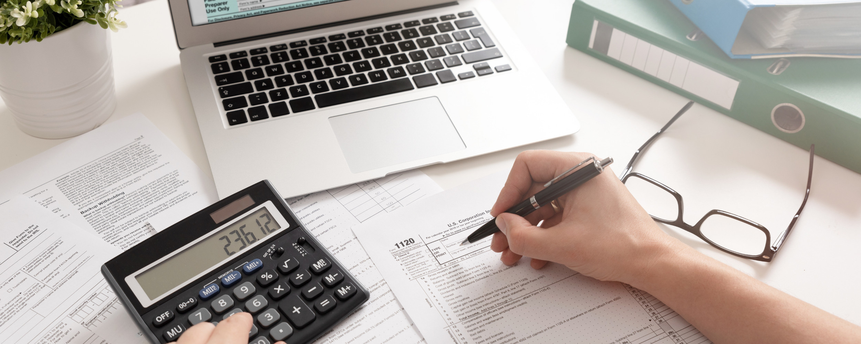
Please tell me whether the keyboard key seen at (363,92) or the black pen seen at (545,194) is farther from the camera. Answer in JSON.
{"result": "keyboard key"}

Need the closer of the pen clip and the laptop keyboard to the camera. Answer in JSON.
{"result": "pen clip"}

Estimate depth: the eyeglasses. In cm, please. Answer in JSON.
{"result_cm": 57.6}

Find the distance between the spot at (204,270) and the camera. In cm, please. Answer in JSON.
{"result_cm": 50.5}

